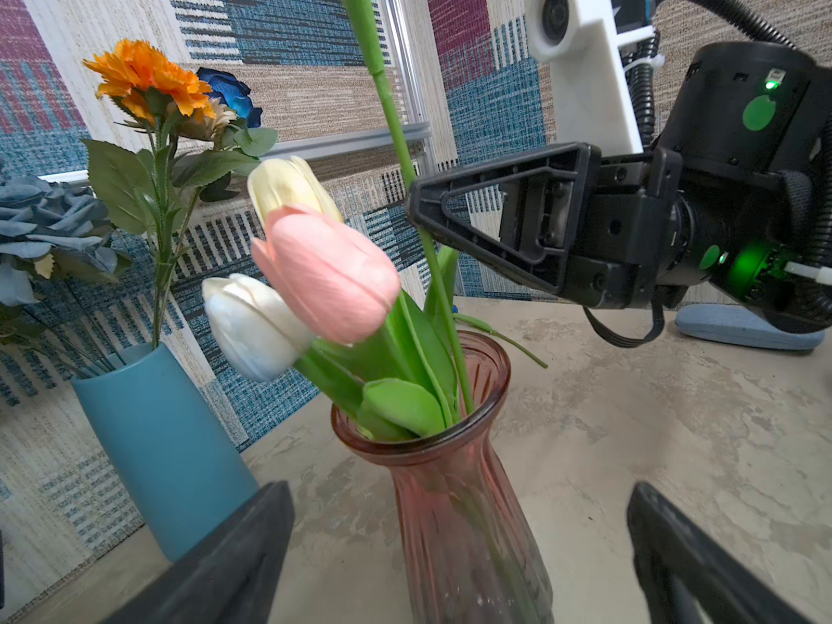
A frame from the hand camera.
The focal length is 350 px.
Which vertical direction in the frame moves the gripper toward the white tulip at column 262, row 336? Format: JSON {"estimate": "up"}
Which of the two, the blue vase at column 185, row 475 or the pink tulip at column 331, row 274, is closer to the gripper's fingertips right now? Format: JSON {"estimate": "pink tulip"}
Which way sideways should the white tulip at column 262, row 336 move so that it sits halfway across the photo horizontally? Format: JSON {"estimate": "right"}
